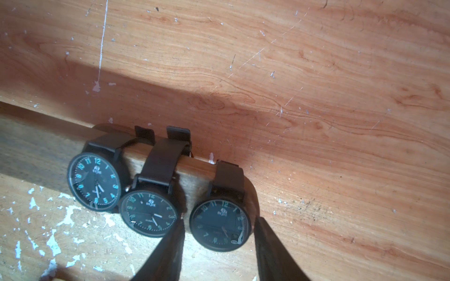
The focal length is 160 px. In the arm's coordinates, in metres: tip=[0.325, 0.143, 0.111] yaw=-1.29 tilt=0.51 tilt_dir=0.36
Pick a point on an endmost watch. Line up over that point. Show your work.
Endmost watch: at (219, 223)
Going straight down, the gripper lands at: (221, 223)
Error right in the image ≈ -0.001 m
Error up in the image ≈ -0.001 m
Image right, in the arm's axes = (cos(yaw), sin(yaw)) = (cos(-1.29), sin(-1.29)) = (0.277, -0.961)
Image up, in the arm's axes = (-sin(yaw), cos(yaw)) = (0.961, 0.277)
Move = error right × image right + error up × image up = -0.001 × (0.277, -0.961) + (-0.001) × (0.961, 0.277) = (-0.001, 0.001) m
Target = tip + move = (0.325, 0.143) + (-0.001, 0.001) = (0.324, 0.144) m
Distance to move = √((-0.001)² + 0.001²) = 0.001 m
Lined up to begin with (within 0.02 m)? 0.001 < 0.02, so yes
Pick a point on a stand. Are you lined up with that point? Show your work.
Stand: at (197, 175)
Going straight down, the gripper lands at: (221, 223)
Error right in the image ≈ -0.016 m
Error up in the image ≈ 0.027 m
Image right, in the arm's axes = (cos(yaw), sin(yaw)) = (cos(-1.29), sin(-1.29)) = (0.277, -0.961)
Image up, in the arm's axes = (-sin(yaw), cos(yaw)) = (0.961, 0.277)
Move = error right × image right + error up × image up = -0.016 × (0.277, -0.961) + 0.027 × (0.961, 0.277) = (0.022, 0.023) m
Target = tip + move = (0.325, 0.143) + (0.022, 0.023) = (0.347, 0.166) m
Distance to move = √(0.022² + 0.023²) = 0.032 m
Lined up (within 0.02 m)? 0.032 ≥ 0.02, so no
